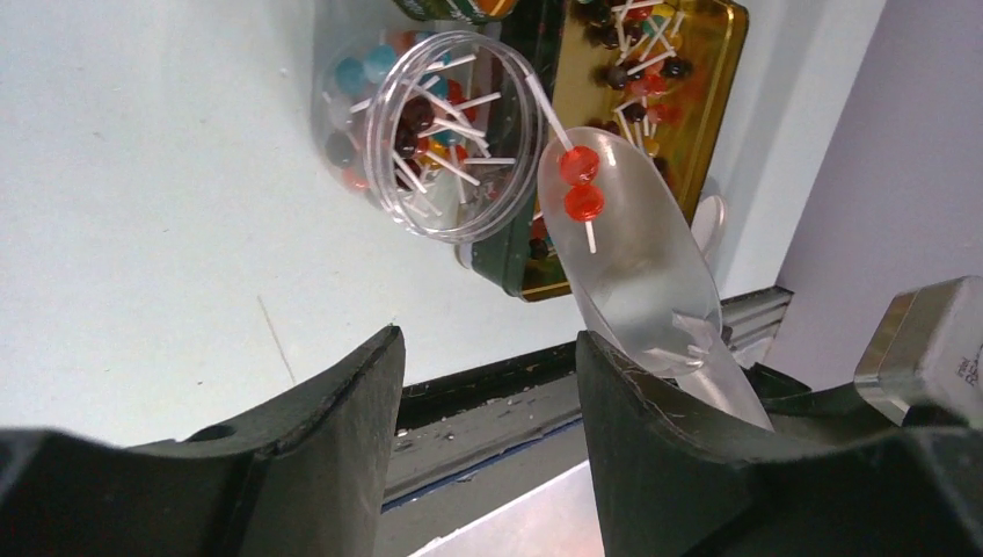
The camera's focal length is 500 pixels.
quick check: the jar near x=410, y=127 left or right of the tool tip
A. right B. left
B
Along the gripper's forward direction, how far do the fingertips have left to the jar near x=410, y=127?
A. 2.6 cm B. 5.1 cm C. 10.1 cm D. 1.3 cm
C
